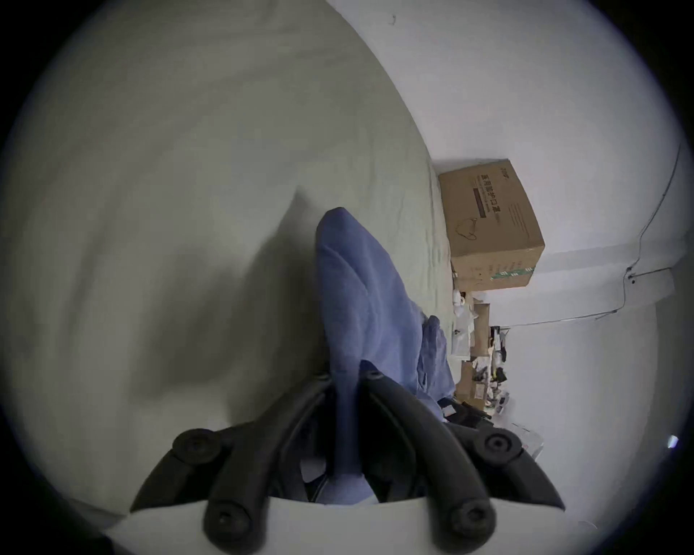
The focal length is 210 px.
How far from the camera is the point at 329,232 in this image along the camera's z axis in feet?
0.395

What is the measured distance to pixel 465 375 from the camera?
133.9 centimetres

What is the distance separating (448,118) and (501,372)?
2.863 meters

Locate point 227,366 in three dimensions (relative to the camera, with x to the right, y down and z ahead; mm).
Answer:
(-56, 41, 81)

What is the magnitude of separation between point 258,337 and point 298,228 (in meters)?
0.071

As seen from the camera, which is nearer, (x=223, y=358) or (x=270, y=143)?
(x=223, y=358)

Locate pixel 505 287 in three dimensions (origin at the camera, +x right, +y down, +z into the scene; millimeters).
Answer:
(1021, 59, 1074)

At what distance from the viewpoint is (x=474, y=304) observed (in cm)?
164.3

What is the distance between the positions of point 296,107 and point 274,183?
0.087 meters

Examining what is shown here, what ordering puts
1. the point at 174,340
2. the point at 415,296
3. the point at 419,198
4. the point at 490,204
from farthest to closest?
the point at 490,204
the point at 419,198
the point at 415,296
the point at 174,340

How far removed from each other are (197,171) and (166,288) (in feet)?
0.186

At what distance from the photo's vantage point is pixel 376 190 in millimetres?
241

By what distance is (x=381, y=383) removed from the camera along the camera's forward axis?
8.0 cm

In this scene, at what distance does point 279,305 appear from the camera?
0.111 metres

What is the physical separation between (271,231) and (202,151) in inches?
2.34

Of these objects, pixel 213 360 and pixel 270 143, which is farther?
pixel 270 143

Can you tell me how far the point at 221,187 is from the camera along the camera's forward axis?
0.276 ft

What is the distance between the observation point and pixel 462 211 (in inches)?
37.06

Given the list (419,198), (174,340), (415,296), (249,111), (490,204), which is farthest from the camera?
(490,204)

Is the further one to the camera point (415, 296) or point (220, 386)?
point (415, 296)

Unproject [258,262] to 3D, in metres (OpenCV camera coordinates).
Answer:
(-0.047, -0.009, 0.102)

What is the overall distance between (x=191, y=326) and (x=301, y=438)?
63 mm

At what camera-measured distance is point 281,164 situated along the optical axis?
0.118m
